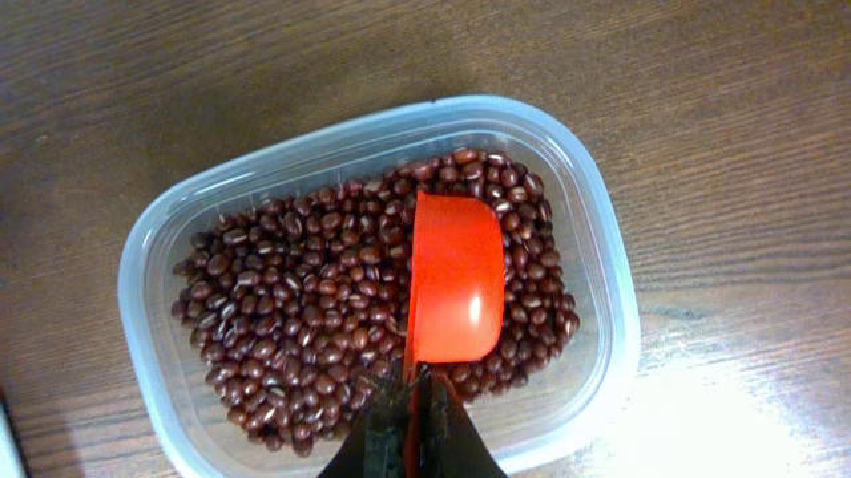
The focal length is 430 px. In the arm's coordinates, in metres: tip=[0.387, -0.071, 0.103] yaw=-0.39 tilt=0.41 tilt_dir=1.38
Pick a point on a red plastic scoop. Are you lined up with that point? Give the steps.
Red plastic scoop: at (456, 280)
Where the gripper would land: (432, 348)
Offset right in the picture ≈ 0.007 m
Offset up in the picture ≈ 0.021 m
Picture right, in the arm's axes = (cos(yaw), sin(yaw)) = (cos(-0.39), sin(-0.39)) = (0.925, -0.380)
Picture up, in the arm's axes = (-sin(yaw), cos(yaw)) = (0.380, 0.925)
Move = offset right × picture right + offset up × picture up = 0.007 × (0.925, -0.380) + 0.021 × (0.380, 0.925) = (0.014, 0.017) m
Target = tip + move = (0.387, -0.071) + (0.014, 0.017) = (0.401, -0.054) m
Distance to move = √(0.014² + 0.017²) = 0.022 m
Lined up (within 0.02 m)? 0.022 ≥ 0.02, so no
